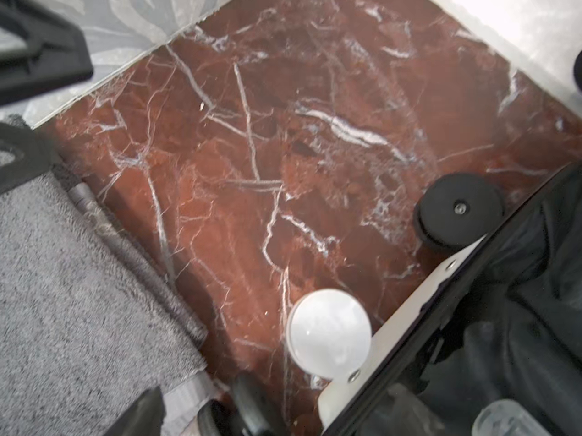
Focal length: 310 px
Input: If I widen the canvas only on the side opposite where the black suitcase wheel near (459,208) lies relative to the gripper, do I extend the right or left edge?
(A) left
(B) right
Output: (A) left
Input: Seen through the front of a slide of this image, which side holds the black suitcase wheel, left or right?
(A) right
(B) left
Output: (A) right
